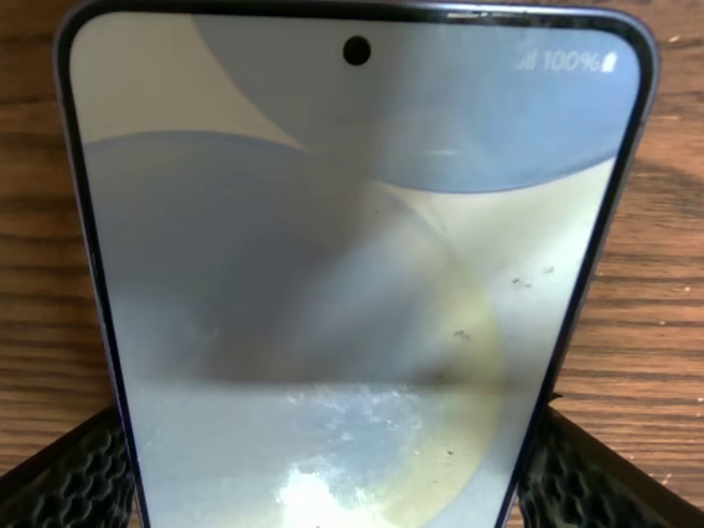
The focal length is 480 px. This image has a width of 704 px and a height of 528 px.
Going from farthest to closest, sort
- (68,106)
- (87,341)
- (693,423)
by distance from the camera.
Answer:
1. (693,423)
2. (87,341)
3. (68,106)

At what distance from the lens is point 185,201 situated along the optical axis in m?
0.064

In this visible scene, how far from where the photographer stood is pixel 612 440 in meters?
0.105

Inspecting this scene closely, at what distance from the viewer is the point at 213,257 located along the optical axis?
0.225 feet

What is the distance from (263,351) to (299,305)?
1.1cm

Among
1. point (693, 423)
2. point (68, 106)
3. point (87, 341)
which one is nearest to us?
point (68, 106)

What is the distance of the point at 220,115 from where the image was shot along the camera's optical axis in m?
0.060

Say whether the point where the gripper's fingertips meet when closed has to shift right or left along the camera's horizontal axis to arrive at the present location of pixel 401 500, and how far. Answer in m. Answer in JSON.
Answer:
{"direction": "right", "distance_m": 0.019}

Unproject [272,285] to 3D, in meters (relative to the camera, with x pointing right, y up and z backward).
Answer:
(-0.012, -0.003, -0.071)

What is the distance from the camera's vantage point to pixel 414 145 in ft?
0.209

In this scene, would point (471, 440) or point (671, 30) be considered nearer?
point (671, 30)

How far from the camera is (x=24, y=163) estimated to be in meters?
0.068

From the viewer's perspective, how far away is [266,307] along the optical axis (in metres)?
0.073

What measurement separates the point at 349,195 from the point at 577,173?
31 mm

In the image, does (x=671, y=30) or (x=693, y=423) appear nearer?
(x=671, y=30)

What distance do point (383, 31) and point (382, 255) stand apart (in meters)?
0.030

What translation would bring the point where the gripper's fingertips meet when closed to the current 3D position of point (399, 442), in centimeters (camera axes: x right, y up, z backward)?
(1.8, 0.1, 0.7)

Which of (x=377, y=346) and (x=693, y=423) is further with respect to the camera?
(x=693, y=423)

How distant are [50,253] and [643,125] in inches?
3.69

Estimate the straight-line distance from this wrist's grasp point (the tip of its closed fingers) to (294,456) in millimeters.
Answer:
7

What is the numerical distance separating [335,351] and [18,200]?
56 millimetres

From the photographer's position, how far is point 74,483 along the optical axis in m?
0.066

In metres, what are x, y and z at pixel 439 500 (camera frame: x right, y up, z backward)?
(0.017, -0.047, -0.095)

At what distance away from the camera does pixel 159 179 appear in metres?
0.063

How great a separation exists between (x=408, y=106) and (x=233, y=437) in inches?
2.50

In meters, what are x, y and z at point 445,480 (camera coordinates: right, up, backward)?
(0.018, -0.042, -0.093)
